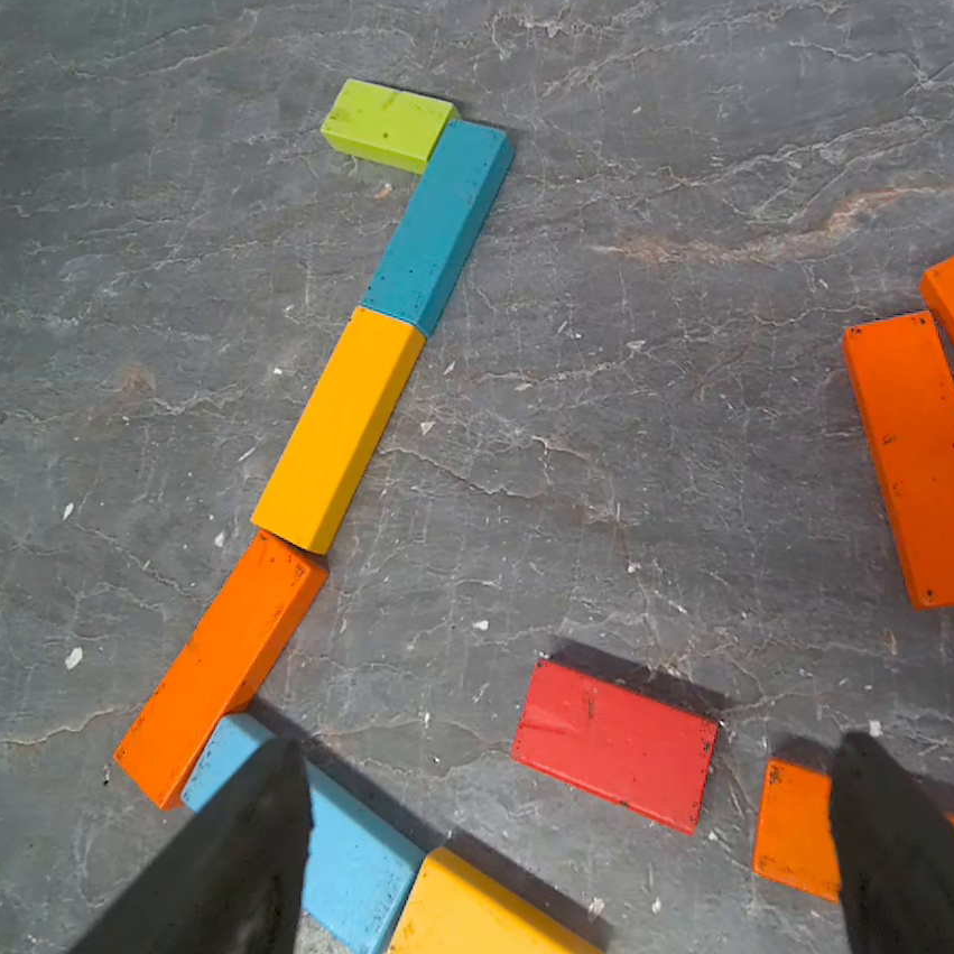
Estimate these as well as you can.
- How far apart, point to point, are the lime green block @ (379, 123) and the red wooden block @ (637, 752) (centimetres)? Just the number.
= 26.9
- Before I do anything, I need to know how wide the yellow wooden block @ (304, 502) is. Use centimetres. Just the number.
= 3.3
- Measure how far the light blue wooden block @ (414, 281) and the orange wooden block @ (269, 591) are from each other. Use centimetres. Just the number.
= 12.5
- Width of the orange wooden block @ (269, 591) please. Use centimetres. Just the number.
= 3.2
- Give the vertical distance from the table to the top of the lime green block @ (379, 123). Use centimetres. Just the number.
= 1.6
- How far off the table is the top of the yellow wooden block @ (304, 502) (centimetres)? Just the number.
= 1.5
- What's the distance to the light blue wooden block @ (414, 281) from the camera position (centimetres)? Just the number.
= 31.4
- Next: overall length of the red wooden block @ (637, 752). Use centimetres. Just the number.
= 6.0
